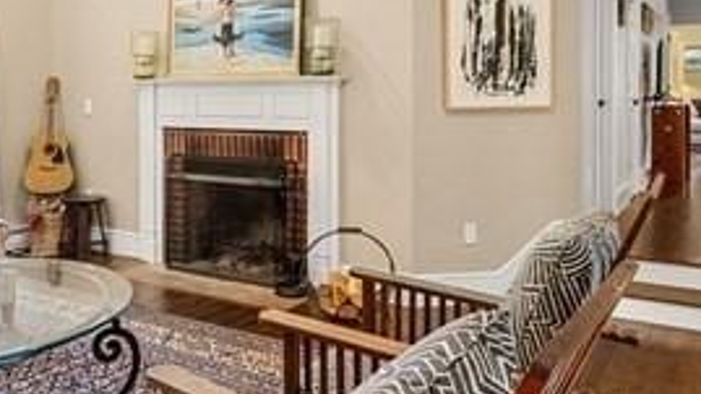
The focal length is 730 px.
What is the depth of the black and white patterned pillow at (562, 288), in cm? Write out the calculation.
Edges: (612, 215), (511, 331)
Real size ≈ 29.7 cm
Size in the image = √((612 − 511)² + (331 − 215)²) = 154 px
Distance = focal length × real size / size in the image = 730 × 29.7 / 154 = 140.8 cm
